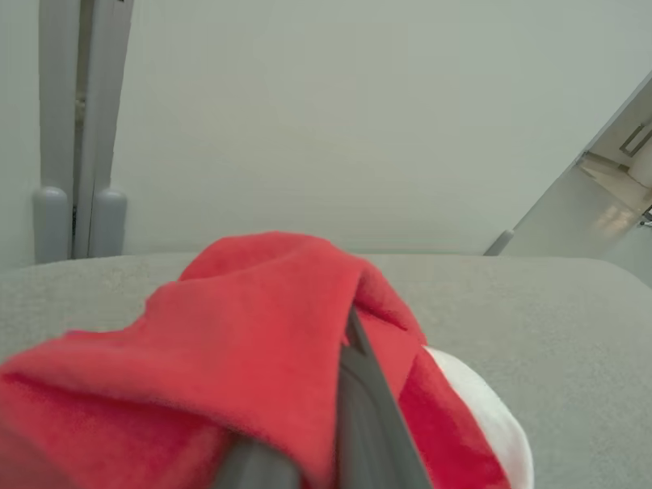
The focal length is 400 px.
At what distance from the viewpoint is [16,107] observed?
1.366 ft

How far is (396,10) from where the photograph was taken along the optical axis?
21.13 inches

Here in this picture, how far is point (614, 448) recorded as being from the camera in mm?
358

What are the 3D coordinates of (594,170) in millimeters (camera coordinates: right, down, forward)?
(2632, -719, 4025)

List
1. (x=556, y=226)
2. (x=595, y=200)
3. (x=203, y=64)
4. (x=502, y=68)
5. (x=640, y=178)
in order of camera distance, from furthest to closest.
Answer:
(x=640, y=178), (x=595, y=200), (x=556, y=226), (x=502, y=68), (x=203, y=64)

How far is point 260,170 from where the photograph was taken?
62.2 cm

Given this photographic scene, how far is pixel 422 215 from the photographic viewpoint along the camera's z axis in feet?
2.91

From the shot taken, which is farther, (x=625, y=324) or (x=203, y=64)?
(x=625, y=324)

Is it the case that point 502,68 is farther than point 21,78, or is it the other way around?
point 502,68

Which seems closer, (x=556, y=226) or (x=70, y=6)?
(x=70, y=6)

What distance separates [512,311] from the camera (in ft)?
1.56

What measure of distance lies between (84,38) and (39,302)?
1.016 ft

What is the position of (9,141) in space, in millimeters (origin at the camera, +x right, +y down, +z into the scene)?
(-366, -119, 435)

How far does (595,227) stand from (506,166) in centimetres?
239.3

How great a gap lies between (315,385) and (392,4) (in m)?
0.57

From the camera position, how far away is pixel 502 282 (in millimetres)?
529

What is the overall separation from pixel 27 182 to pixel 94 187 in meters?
0.08

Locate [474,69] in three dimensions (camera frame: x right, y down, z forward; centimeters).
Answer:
(23.9, -28.3, 66.1)

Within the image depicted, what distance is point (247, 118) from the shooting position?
21.69 inches

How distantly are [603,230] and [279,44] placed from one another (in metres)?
3.04

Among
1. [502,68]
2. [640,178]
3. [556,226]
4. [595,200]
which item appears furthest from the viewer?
[640,178]

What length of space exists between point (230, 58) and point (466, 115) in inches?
17.24

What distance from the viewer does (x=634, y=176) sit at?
435.1 cm
